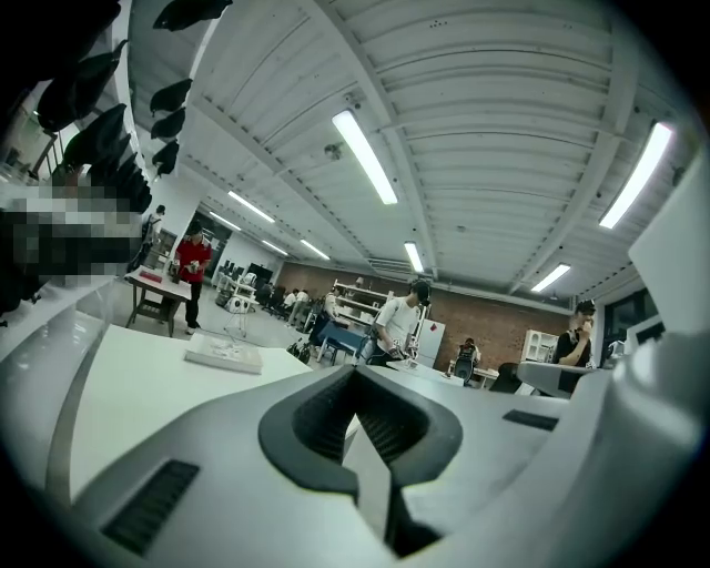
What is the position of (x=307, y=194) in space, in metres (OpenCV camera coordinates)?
(-0.844, -1.666, 2.824)

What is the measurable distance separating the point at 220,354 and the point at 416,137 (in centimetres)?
223.0

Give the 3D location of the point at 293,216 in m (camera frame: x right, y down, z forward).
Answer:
(-1.577, -1.786, 4.089)

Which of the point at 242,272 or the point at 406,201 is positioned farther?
the point at 242,272

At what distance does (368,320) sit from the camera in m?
4.65

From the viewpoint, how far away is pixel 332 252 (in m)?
5.25

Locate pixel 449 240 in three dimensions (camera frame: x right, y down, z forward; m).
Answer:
(1.795, -0.837, 2.835)

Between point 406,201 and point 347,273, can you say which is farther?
point 347,273

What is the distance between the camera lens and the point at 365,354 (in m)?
1.78

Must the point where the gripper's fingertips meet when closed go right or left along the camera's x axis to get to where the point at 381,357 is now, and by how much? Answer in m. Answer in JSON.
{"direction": "right", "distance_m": 0.287}

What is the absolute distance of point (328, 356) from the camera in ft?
11.26

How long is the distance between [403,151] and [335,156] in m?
0.68

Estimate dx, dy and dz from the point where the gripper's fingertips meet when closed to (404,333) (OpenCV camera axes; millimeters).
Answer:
(539, 472, 1624)

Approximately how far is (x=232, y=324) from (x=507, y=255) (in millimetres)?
5563

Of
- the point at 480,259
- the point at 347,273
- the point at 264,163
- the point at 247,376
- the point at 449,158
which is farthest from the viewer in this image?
the point at 347,273

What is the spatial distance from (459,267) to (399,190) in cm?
260.8

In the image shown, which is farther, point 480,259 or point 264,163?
point 480,259

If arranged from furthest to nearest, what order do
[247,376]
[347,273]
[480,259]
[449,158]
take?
[347,273] > [480,259] > [449,158] > [247,376]

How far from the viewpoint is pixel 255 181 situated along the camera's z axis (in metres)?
2.90

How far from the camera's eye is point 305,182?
2616 millimetres

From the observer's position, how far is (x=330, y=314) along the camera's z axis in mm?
3235

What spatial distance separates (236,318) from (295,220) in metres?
2.94

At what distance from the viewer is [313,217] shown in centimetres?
382.1

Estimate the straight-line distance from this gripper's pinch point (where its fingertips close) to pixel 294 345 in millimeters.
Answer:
2465

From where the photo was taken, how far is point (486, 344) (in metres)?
3.36

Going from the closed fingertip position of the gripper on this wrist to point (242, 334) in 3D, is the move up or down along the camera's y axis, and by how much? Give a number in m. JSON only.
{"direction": "down", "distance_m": 0.880}

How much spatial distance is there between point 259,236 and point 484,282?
666.3 cm
